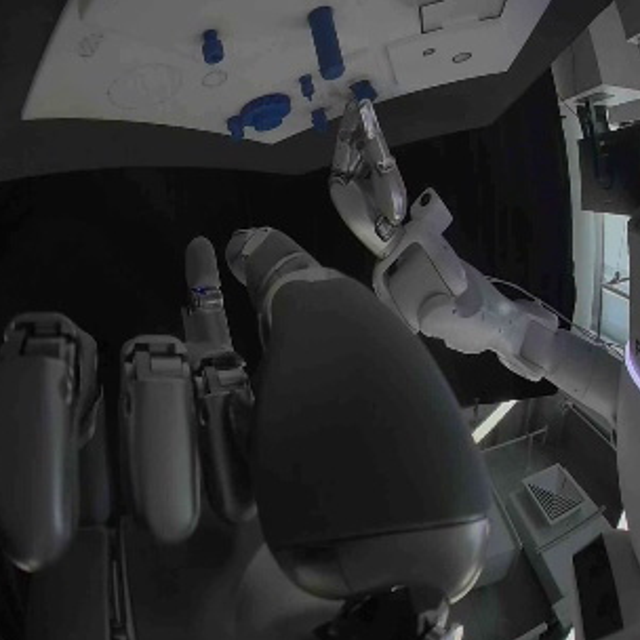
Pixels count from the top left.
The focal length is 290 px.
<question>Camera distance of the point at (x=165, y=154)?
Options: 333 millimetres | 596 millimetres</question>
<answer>333 millimetres</answer>
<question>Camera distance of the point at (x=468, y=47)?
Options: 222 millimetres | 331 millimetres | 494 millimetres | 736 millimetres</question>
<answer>222 millimetres</answer>
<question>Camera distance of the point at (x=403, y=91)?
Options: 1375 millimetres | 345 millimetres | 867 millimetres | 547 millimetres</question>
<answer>345 millimetres</answer>
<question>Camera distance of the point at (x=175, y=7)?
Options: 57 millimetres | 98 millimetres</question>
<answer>98 millimetres</answer>
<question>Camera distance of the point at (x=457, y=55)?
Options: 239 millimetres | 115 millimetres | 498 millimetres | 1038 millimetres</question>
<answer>239 millimetres</answer>
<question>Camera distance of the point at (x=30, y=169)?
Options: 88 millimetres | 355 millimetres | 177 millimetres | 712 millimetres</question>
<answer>177 millimetres</answer>
